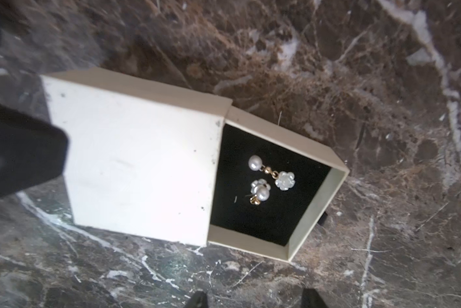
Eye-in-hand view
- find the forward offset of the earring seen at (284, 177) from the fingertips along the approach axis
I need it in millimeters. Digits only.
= 56
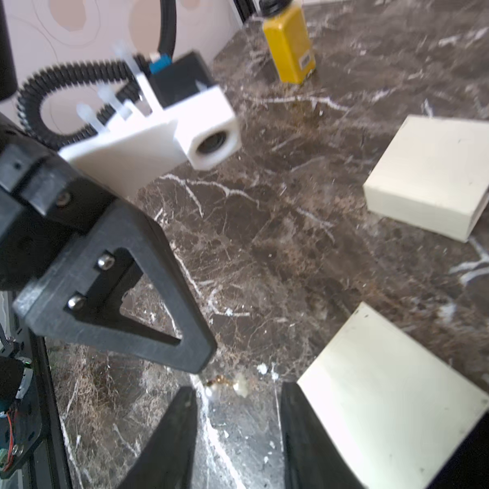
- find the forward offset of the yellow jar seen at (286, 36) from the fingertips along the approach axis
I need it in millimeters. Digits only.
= 366
